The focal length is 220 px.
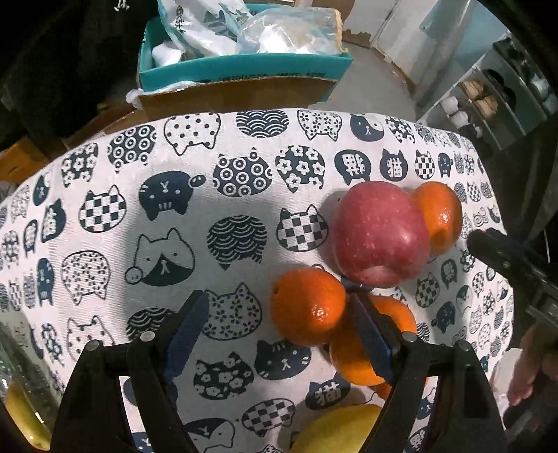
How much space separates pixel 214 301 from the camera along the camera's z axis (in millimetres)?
128

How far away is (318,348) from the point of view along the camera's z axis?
0.138 meters

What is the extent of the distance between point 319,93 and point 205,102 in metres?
0.212

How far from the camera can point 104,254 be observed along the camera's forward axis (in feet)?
0.350

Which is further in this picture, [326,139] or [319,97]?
[319,97]

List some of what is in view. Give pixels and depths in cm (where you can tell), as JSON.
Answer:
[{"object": "teal box", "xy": [241, 70], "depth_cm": 23.4}, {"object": "yellow pear", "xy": [335, 432]}, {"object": "small orange", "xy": [307, 307], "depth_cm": 10.4}, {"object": "shoe rack", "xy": [488, 101]}, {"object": "glass bowl", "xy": [17, 401]}, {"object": "red apple", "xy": [378, 233], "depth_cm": 10.6}]

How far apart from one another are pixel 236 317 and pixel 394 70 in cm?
176.8

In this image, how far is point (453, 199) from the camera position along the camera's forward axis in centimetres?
13.7

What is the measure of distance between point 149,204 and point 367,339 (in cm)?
15.0

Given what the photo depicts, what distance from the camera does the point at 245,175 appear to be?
0.478 feet

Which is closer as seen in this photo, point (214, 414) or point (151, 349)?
point (151, 349)

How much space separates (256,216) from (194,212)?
0.042 meters

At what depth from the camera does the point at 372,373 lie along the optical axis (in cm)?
9.7

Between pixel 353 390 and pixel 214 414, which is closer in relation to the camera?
pixel 214 414

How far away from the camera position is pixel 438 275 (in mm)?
183

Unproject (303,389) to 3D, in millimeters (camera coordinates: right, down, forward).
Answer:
(19, 114, 127)

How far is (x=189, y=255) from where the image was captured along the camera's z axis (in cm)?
12.9

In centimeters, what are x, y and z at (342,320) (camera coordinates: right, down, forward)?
(3.7, 4.8, 11.0)
